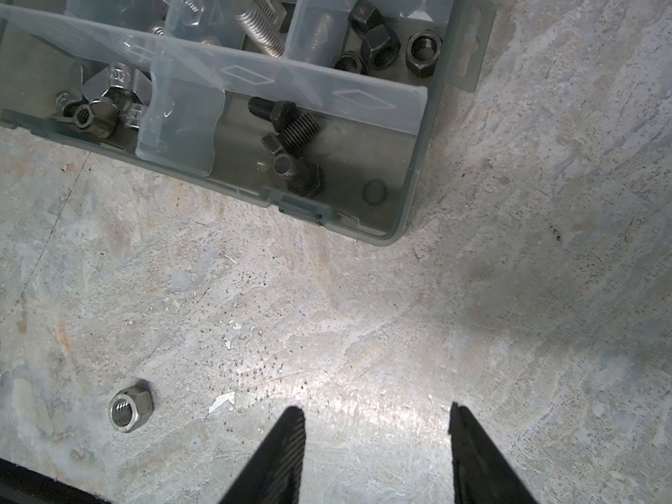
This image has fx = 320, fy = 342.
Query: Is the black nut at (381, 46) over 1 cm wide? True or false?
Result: true
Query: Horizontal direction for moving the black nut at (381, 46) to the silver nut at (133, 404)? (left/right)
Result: left
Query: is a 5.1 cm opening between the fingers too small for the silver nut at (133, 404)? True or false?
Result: false
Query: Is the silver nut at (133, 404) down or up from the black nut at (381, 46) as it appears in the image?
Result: down
